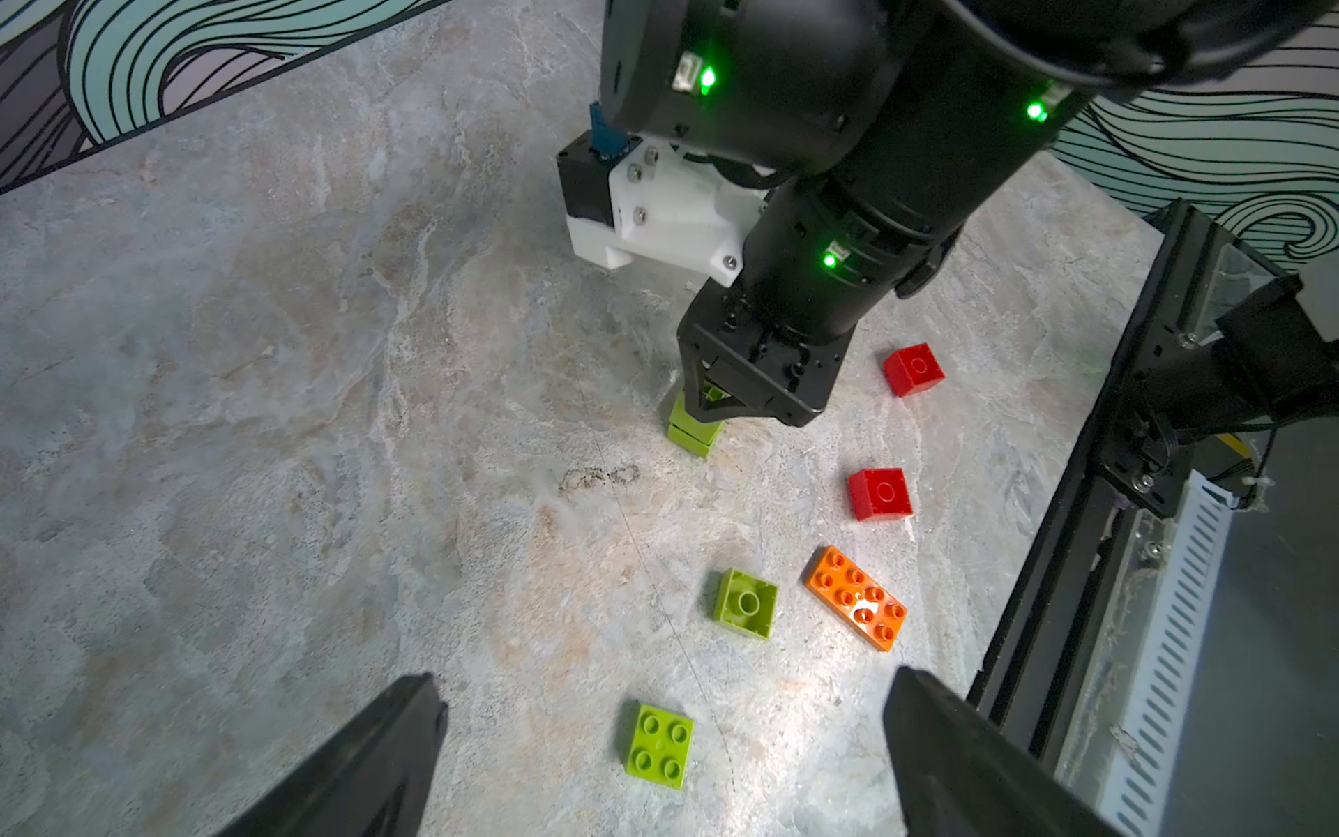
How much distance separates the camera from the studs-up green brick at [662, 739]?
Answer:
26.7 cm
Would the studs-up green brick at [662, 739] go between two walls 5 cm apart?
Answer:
yep
